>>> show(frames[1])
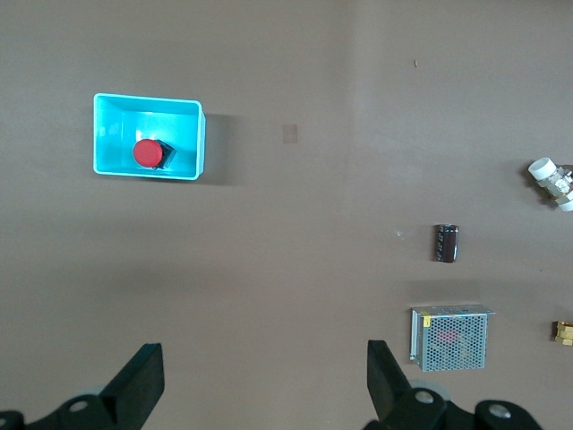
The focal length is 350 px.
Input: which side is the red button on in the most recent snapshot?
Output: left
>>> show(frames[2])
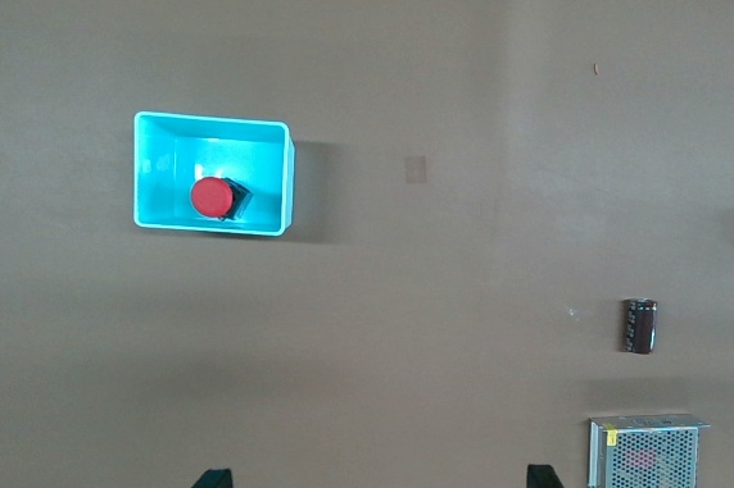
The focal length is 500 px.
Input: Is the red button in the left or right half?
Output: left
